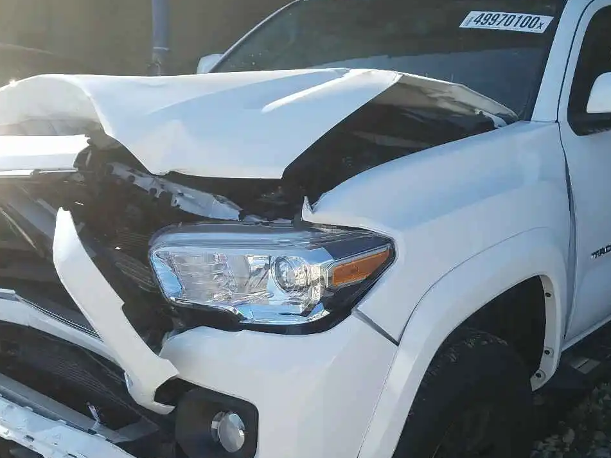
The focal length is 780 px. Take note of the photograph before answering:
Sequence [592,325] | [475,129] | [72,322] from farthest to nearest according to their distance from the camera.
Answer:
[592,325], [475,129], [72,322]

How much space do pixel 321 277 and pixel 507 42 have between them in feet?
5.18

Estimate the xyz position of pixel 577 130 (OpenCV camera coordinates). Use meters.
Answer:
(0.91, -0.33, 2.56)

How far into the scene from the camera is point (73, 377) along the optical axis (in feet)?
6.72

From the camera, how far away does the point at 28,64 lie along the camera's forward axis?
5.83 meters

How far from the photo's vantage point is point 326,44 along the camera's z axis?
329 cm

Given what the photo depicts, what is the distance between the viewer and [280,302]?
1729 mm

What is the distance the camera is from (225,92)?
83.2 inches

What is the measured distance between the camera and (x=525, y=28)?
287 centimetres

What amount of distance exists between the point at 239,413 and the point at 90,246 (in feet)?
1.71

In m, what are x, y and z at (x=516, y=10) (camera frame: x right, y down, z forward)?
(0.81, -0.84, 2.98)

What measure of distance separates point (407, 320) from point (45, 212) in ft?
3.24

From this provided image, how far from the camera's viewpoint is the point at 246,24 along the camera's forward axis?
18.1 metres

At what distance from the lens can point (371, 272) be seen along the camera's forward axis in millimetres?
1760

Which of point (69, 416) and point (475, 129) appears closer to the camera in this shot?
point (69, 416)

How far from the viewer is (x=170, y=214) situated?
1929 millimetres

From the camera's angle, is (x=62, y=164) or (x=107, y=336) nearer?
(x=107, y=336)

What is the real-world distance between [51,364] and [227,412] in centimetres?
64

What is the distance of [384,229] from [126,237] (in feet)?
2.21

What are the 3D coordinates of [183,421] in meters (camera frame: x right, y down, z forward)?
(-0.27, 0.43, 1.75)

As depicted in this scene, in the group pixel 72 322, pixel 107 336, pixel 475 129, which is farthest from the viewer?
pixel 475 129

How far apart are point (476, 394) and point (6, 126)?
1.61 m

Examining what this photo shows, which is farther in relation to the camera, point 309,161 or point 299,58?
point 299,58
